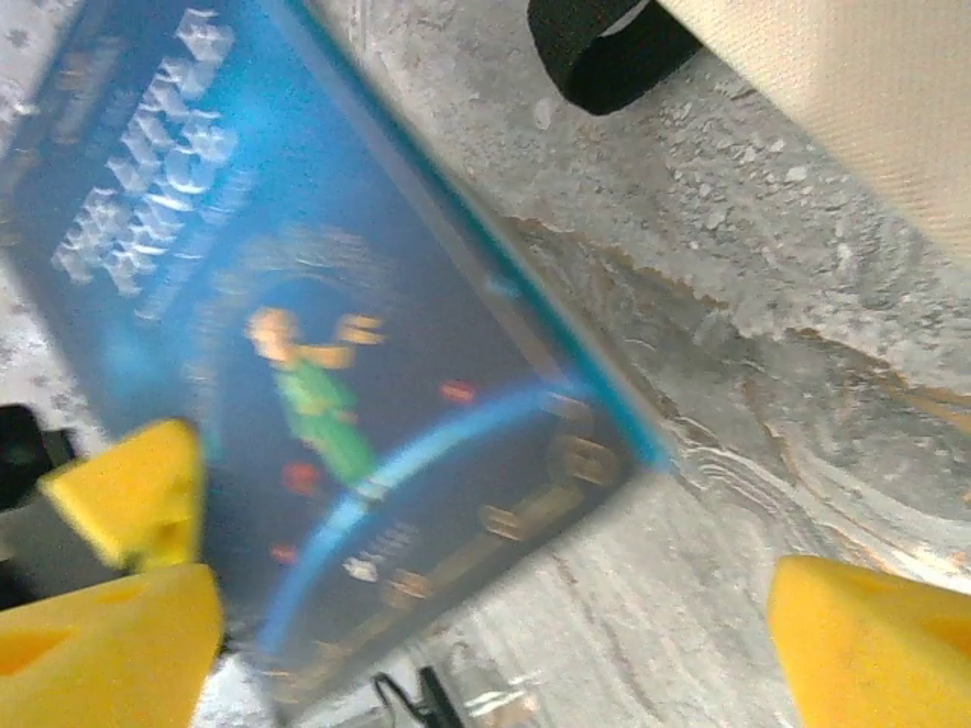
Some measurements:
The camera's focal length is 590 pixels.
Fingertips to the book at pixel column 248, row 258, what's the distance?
4.3 inches in a straight line.
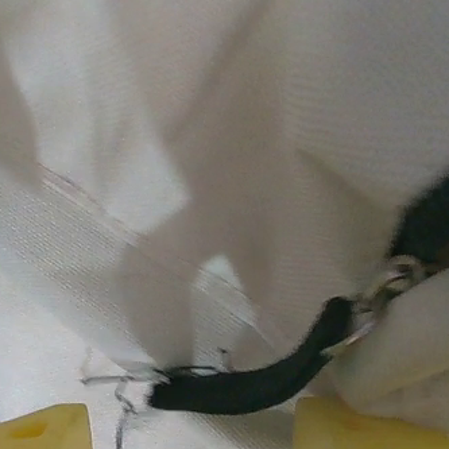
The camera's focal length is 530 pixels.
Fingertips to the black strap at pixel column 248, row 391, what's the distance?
0.5 inches in a straight line.
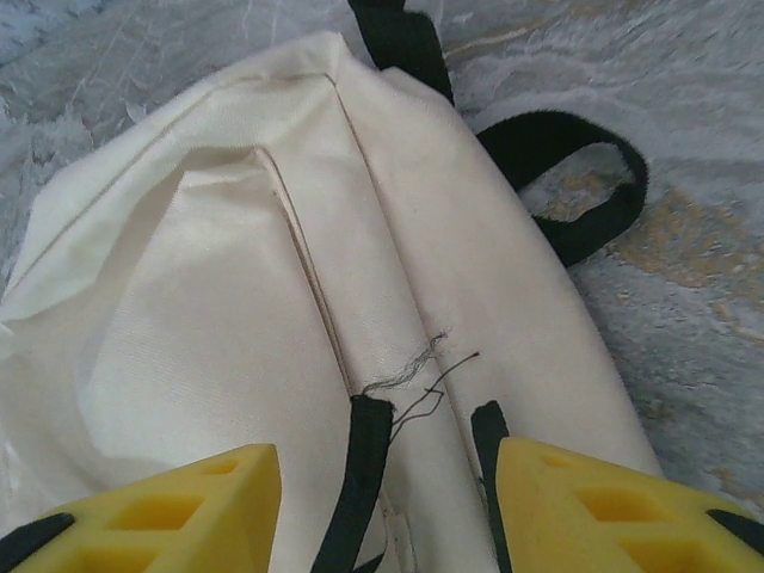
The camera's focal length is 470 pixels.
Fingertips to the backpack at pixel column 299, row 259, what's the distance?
3.6 inches in a straight line.
